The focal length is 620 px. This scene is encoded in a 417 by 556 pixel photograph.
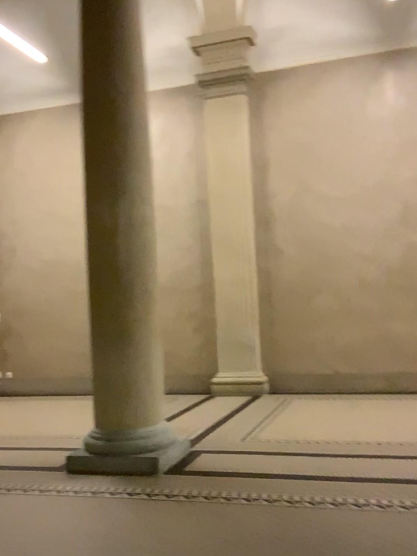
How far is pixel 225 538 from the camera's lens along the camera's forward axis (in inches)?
120

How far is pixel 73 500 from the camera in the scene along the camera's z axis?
375 cm

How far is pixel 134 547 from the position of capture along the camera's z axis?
2.96 m

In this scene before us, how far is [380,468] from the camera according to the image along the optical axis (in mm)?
4200

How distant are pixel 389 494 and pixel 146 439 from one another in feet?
5.60

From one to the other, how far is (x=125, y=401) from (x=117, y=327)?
532 millimetres

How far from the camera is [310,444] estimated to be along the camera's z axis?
4749 mm

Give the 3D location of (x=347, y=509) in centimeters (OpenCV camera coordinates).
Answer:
(77, 128, 344)

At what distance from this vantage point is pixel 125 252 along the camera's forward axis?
4.51 meters

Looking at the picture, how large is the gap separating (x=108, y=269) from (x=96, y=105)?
1.21 metres

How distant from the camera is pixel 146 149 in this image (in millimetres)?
4653

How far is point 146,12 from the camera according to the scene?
4822 millimetres

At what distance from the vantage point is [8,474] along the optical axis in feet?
14.3

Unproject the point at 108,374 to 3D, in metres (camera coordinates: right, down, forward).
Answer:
(-0.73, 0.71, 4.54)

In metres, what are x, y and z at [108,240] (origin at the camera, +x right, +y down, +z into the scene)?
(-0.74, -0.28, 4.58)

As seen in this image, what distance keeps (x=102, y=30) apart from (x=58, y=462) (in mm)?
3179
